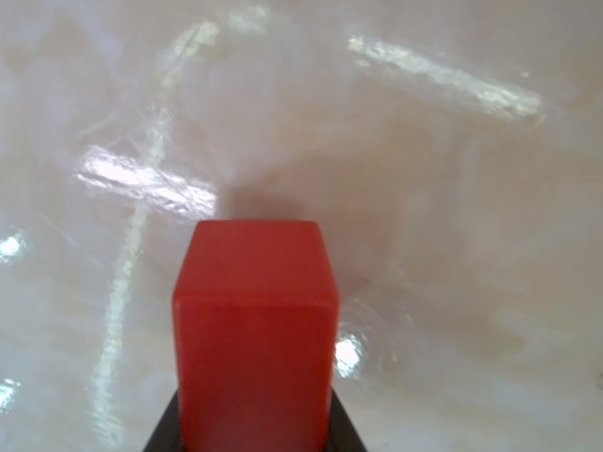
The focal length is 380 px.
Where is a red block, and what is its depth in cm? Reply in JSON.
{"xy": [255, 305], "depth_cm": 6.6}
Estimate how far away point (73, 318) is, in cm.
11.7
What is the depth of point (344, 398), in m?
0.11
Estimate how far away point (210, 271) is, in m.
0.07
